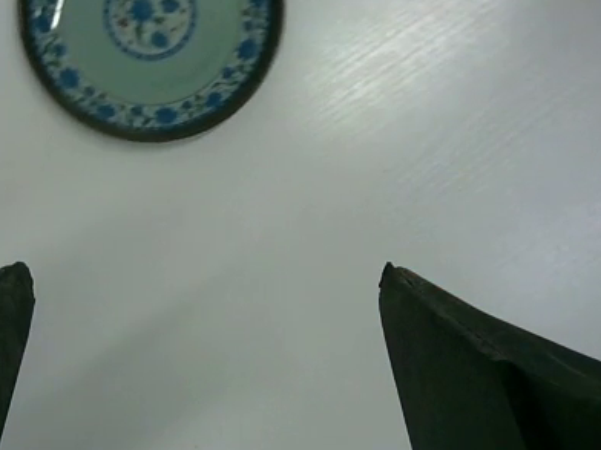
direct distance the spot at column 215, row 233–the teal patterned plate at column 151, row 5 (m) = 0.138
the spot at column 72, row 250 depth estimate (m) = 0.350
true distance the spot at column 220, row 404 to the spot at column 72, row 250 (m) = 0.130
the teal patterned plate at column 151, row 5 observed depth (m) = 0.335
